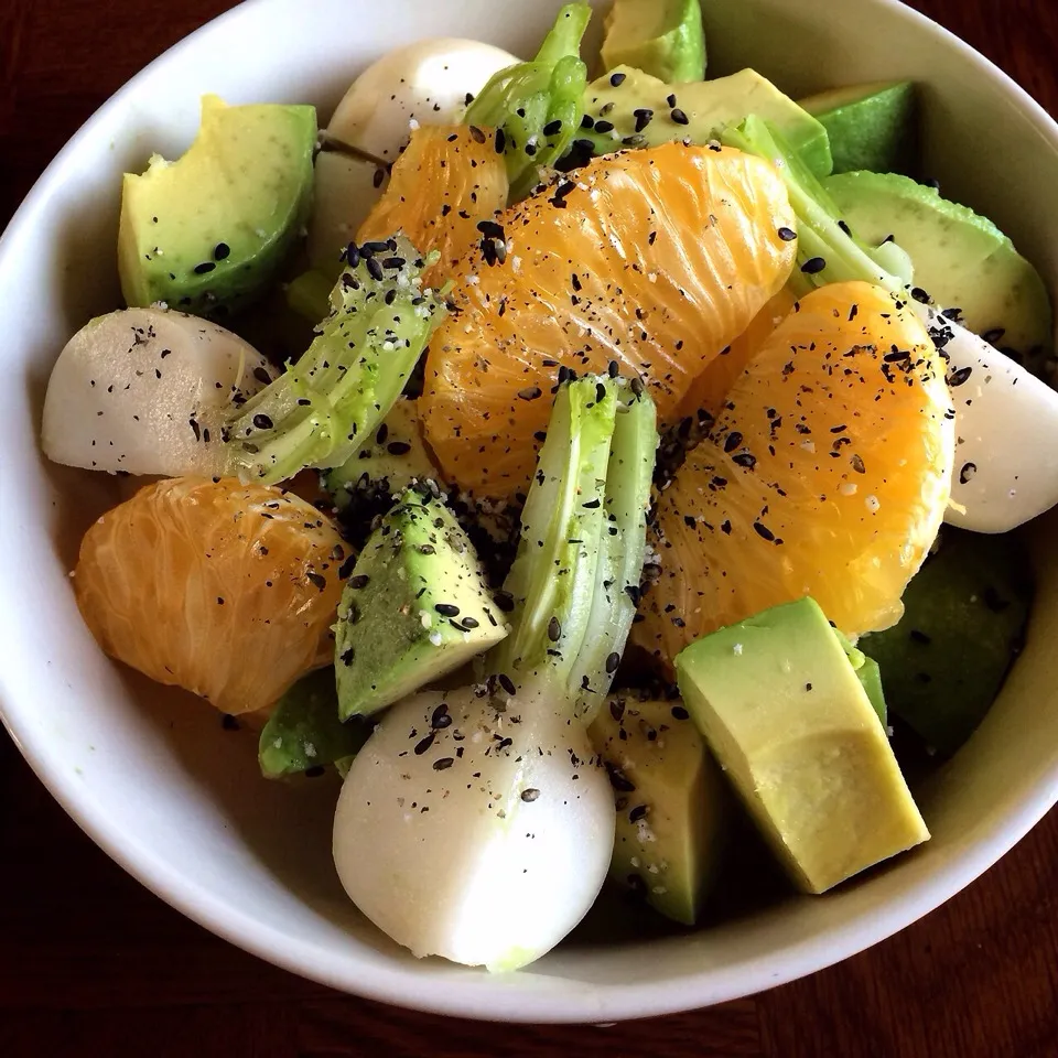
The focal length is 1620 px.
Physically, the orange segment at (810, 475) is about two inches in length.
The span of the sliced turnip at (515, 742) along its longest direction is three inches.
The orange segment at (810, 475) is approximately one inch in width.
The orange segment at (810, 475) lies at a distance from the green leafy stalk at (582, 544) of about one inch.
